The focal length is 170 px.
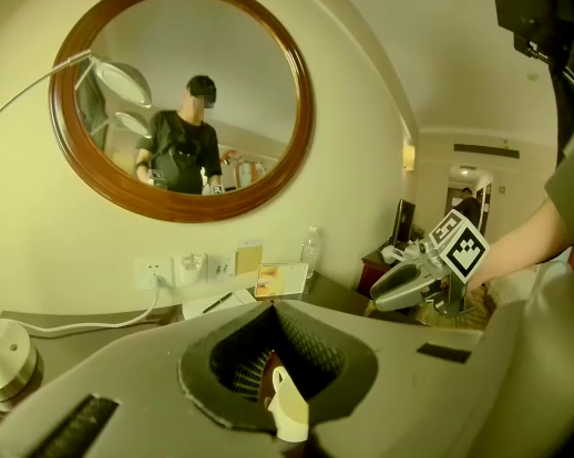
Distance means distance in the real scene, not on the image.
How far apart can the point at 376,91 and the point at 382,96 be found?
0.587 feet

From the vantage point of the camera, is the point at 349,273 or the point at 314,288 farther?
the point at 349,273

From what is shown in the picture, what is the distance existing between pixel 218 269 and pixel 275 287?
0.625ft

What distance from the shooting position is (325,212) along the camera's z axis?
78.7 cm

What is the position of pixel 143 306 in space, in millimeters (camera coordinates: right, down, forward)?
(-371, 218, 332)

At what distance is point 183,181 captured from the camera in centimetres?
33.9

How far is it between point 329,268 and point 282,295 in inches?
18.59

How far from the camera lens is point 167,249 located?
1.179 ft

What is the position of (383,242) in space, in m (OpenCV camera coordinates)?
(1.065, 0.163, 1.729)

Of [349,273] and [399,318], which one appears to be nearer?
[399,318]

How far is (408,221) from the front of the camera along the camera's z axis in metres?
1.498

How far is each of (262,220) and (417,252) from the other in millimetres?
1328

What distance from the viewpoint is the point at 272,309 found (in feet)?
0.340

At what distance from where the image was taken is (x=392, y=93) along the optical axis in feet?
4.367

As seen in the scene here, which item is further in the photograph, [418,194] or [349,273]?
[418,194]

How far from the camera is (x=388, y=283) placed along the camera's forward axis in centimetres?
28.8

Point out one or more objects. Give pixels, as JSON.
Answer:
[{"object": "cup", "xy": [287, 408]}]

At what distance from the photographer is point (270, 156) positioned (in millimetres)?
497
